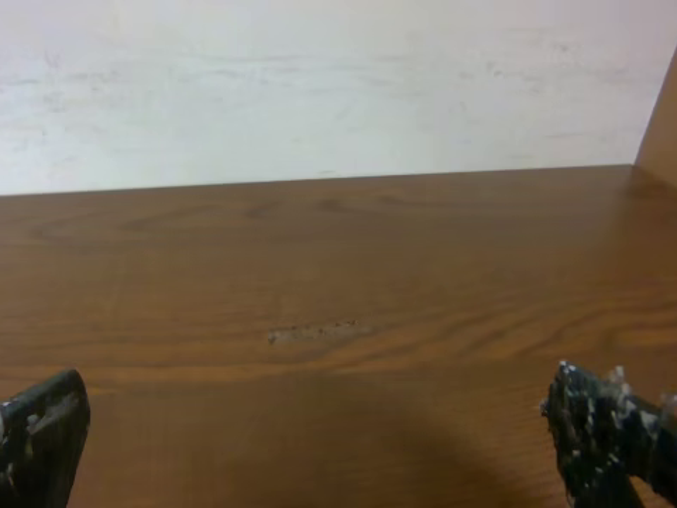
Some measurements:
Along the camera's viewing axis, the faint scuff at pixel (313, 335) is 354 millimeters out.
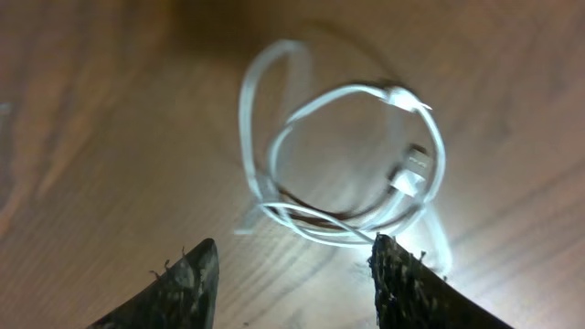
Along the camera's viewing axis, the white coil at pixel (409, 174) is 183 millimeters out.
